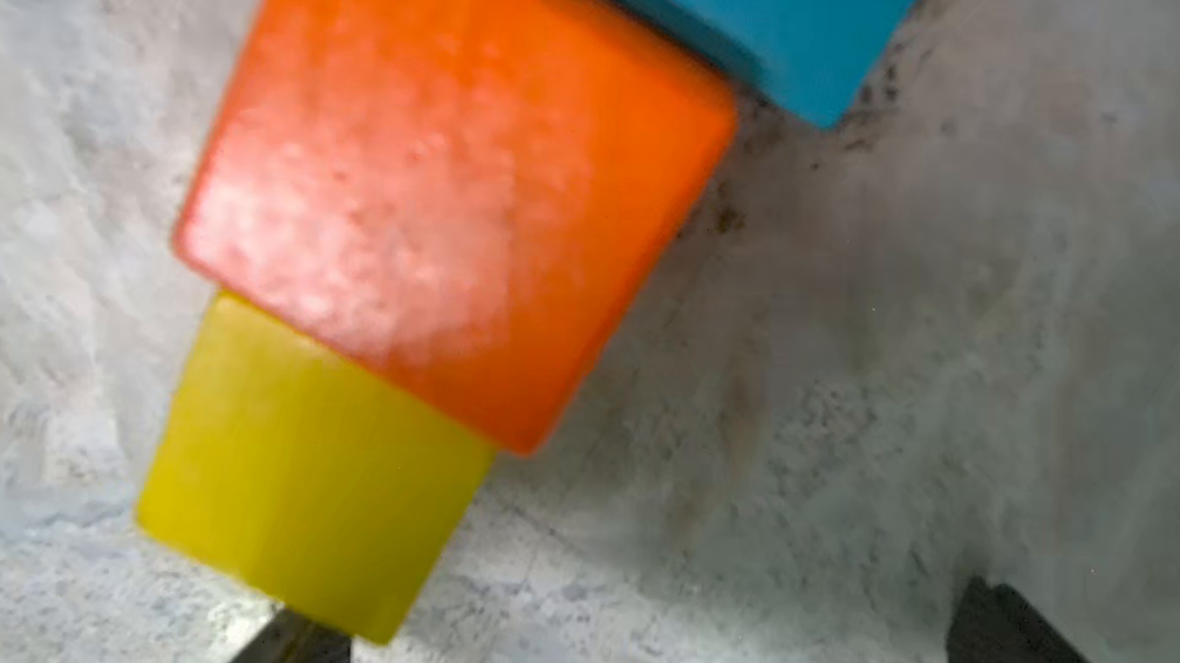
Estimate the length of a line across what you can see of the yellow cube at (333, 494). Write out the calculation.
True span ≈ 2.8 cm
Endpoints: (171, 404), (439, 554)
Apparent span = √((439 - 171)² + (554 - 404)²) = 307 px
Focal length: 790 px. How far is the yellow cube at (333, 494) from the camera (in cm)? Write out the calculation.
Distance = focal length · true span / apparent span = 790 · 2.8 / 307 = 7.2 cm
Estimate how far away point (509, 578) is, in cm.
9.8
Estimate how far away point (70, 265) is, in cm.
8.8
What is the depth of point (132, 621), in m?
0.102
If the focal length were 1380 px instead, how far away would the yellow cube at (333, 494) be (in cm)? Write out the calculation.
Distance = focal length · true span / apparent span = 1380 · 2.8 / 307 = 12.6 cm
